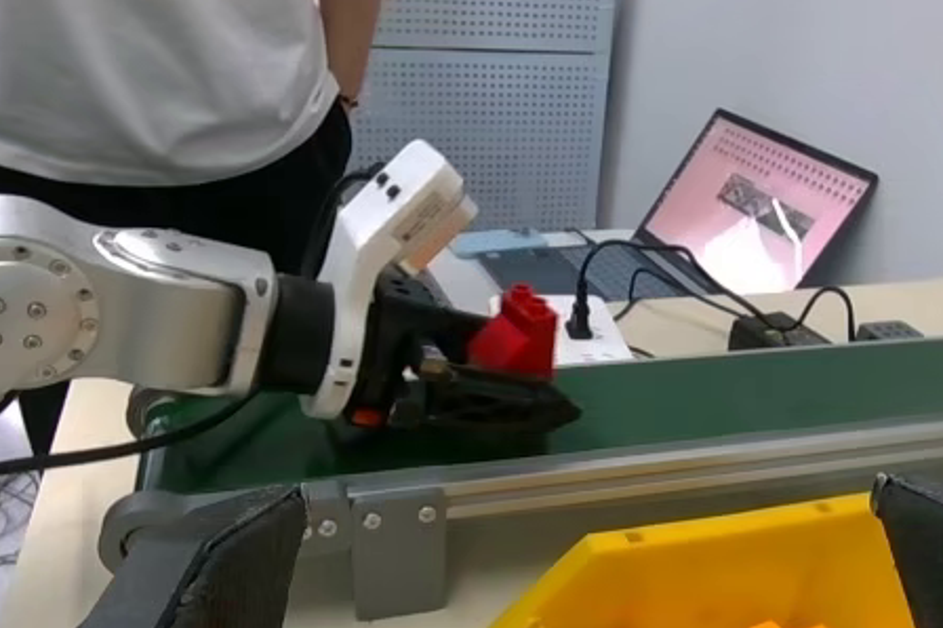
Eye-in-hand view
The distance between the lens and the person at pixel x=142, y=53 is 79.3cm.
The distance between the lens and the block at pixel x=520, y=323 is 36.6cm.
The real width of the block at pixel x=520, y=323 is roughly 3.2cm.
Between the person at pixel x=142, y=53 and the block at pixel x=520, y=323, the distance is 64.3cm.
